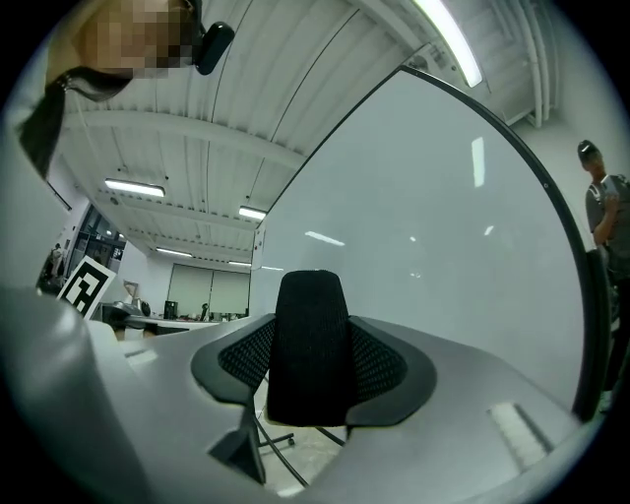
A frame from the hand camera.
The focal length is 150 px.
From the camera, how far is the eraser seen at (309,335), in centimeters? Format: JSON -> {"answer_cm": 9.7}
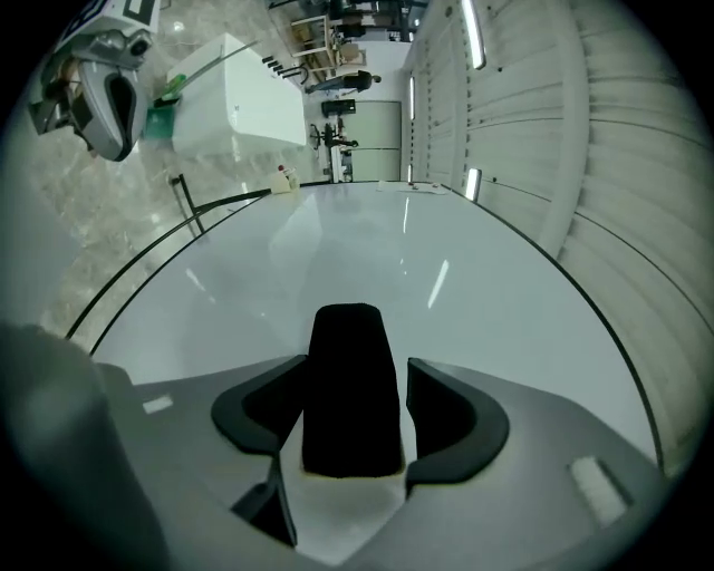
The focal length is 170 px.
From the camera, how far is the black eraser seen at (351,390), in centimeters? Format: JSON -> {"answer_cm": 9.3}
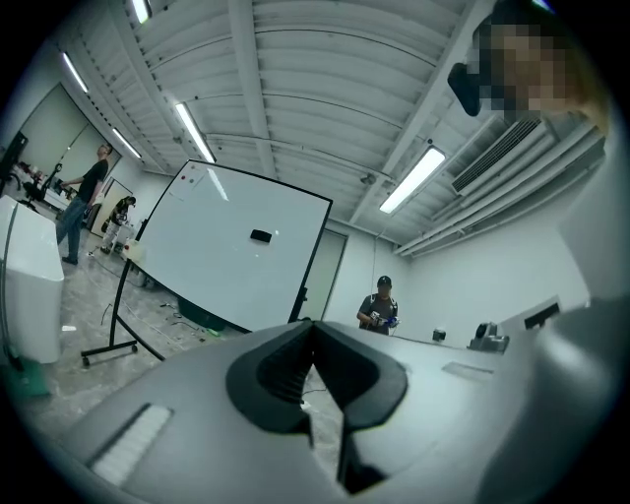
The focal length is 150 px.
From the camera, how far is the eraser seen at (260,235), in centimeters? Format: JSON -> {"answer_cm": 72.5}
